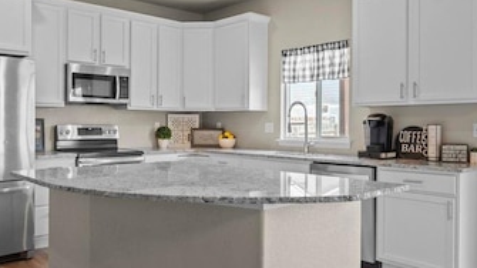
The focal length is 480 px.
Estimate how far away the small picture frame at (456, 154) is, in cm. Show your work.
Opposite edges: (440, 153), (468, 153)
Physical size ~ 21.9 cm
Size in the image = 468 - 440 = 28 px
Depth = focal length * physical size / size in the image = 480 * 21.9 / 28 = 375.4 cm
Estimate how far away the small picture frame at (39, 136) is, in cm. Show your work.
Opposite edges: (40, 118), (39, 154)
Physical size ~ 36.9 cm
Size in the image = sqrt((40 - 39)**2 + (154 - 118)**2) = 36 px
Depth = focal length * physical size / size in the image = 480 * 36.9 / 36 = 492.0 cm
